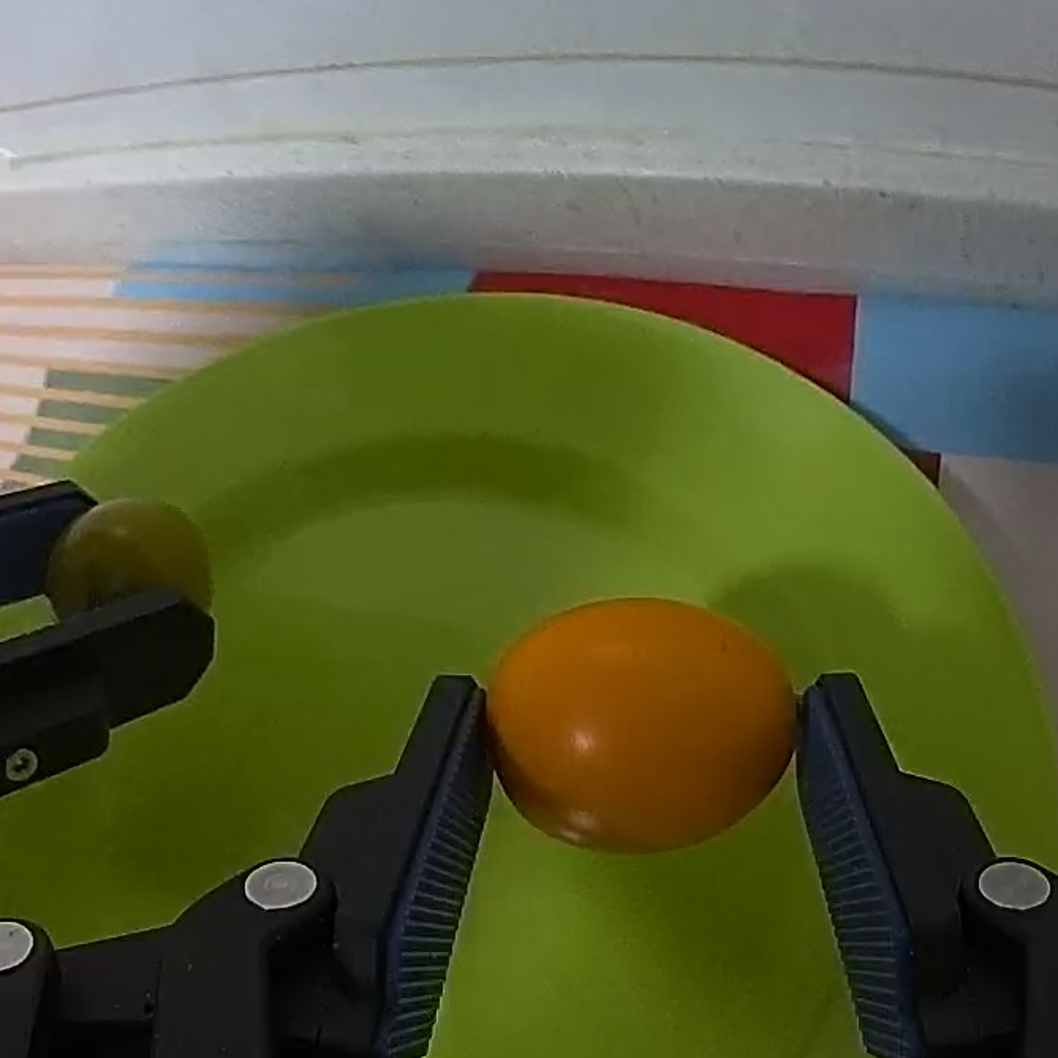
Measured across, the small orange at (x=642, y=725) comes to 36 mm.
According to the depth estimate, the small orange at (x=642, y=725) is 106 mm from the camera.
